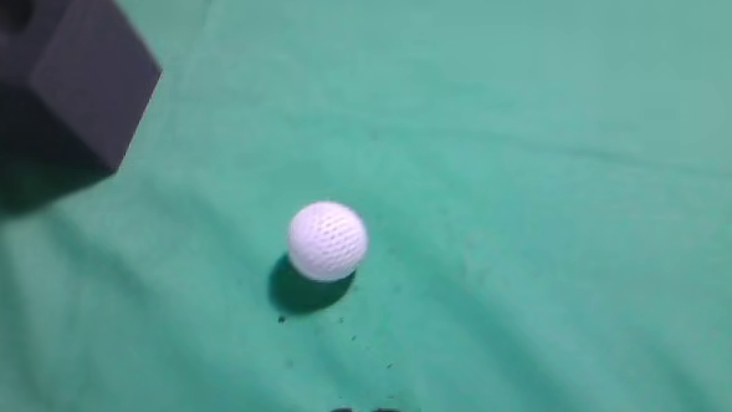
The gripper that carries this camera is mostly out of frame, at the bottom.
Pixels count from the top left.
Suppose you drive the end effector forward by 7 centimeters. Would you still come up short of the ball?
Yes
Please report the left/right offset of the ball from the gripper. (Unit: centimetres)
1.1 centimeters to the left
